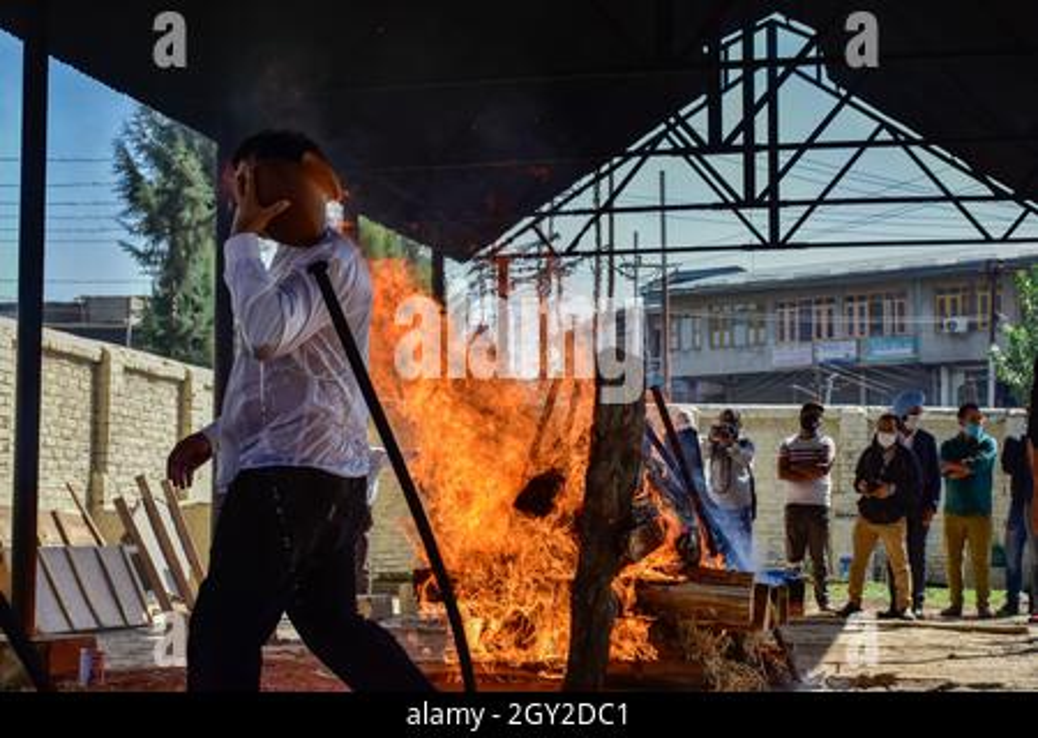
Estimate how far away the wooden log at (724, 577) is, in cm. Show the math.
Opposite edges: (686, 573), (753, 581)
Actual size ≈ 28.6 cm
Size in the image = √((753 - 686)² + (581 - 573)²) = 67 px
Focal length ≈ 1410 px
Distance = focal length · actual size / size in the image = 1410 · 28.6 / 67 = 601.9 cm
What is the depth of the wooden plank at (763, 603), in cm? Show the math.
Opposite edges: (764, 584), (763, 629)
Actual size ≈ 19.9 cm
Size in the image = √((764 - 763)² + (629 - 584)²) = 45 px
Distance = focal length · actual size / size in the image = 1410 · 19.9 / 45 = 623.5 cm
